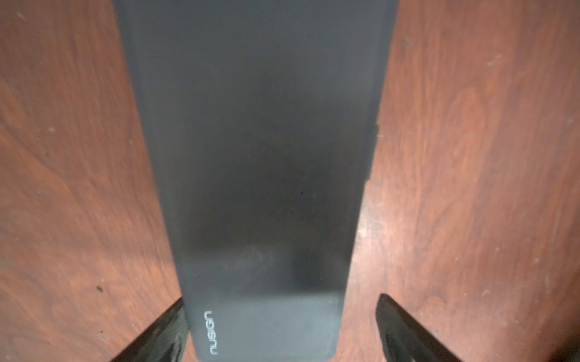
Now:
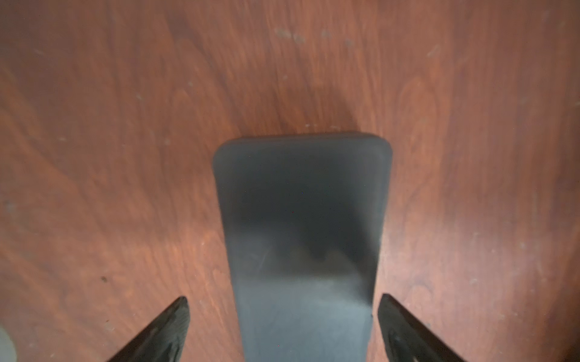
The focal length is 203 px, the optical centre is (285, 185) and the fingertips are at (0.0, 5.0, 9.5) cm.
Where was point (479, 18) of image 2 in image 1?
[547, 28]
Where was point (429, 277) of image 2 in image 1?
[446, 289]
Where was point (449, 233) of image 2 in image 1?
[472, 248]
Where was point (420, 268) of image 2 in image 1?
[438, 281]
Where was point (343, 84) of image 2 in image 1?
[394, 88]
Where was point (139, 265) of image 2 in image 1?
[142, 274]
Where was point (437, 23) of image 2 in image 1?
[504, 30]
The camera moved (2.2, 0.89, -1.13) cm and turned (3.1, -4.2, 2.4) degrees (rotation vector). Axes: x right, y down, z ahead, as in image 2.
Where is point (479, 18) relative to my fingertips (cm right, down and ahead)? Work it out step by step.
In image 1: (547, 28)
Lens distortion: small
Corrected for the turn = (547, 28) rotated by (-3.1, 4.2, -2.4) degrees = (570, 19)
Parallax in x = 570 - 479 = 91 px
Pixels from centre = 570 - 285 = 285 px
Depth = (focal length * move right - pixels from centre * move ahead) / parallax = (203 * 2.2 - 285 * (-1.13)) / 91 = (446.6 - (-322.05)) / 91 = 768.65 / 91 = 8.4 cm
Right of the camera ~ 8.1 cm
Down from the camera ~ -6.5 cm
From the fingertips = (right, down, depth) - fingertips = (8.1, -6.5, 8.4) - (0.0, 5.0, 9.5) = (8.1, -11.5, -1.1) cm
Between the fingers? no
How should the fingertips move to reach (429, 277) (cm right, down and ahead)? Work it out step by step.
In image 1: (446, 289)
Lens distortion: small
Corrected for the turn = (446, 289) rotated by (-3.1, 4.2, -2.4) degrees = (482, 303)
Parallax in x = 482 - 429 = 53 px
Pixels from centre = 482 - 285 = 197 px
Depth = (focal length * move right - pixels from centre * move ahead) / parallax = (203 * 2.2 - 197 * (-1.13)) / 53 = (446.6 - (-222.61)) / 53 = 669.21 / 53 = 12.6 cm
Right of the camera ~ 8.9 cm
Down from the camera ~ 5.4 cm
From the fingertips = (right, down, depth) - fingertips = (8.9, 5.4, 12.6) - (0.0, 5.0, 9.5) = (8.9, 0.4, 3.1) cm
Between the fingers? no
